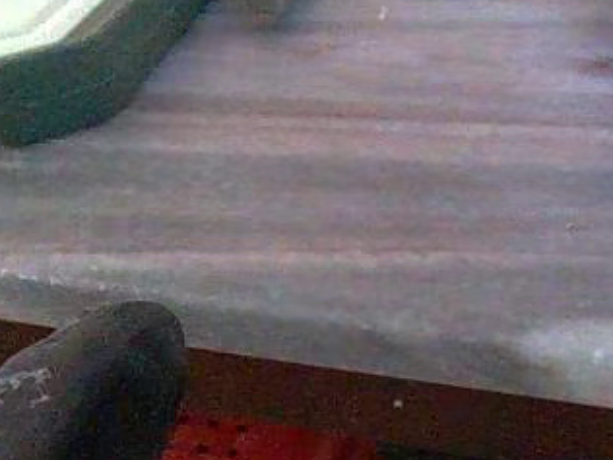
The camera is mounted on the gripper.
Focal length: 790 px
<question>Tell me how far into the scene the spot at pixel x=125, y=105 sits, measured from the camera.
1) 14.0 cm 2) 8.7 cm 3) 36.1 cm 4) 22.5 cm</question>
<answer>4</answer>
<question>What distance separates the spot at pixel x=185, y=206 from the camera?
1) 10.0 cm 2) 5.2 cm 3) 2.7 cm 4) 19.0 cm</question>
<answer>4</answer>
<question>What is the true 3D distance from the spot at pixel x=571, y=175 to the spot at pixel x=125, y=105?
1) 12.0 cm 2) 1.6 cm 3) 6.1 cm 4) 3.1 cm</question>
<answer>1</answer>
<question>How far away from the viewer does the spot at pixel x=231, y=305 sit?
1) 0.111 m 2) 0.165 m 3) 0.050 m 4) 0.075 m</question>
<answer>2</answer>
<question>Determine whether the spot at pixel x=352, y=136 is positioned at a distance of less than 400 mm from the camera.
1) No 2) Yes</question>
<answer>2</answer>
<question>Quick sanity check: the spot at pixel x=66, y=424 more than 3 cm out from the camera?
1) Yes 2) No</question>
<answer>1</answer>
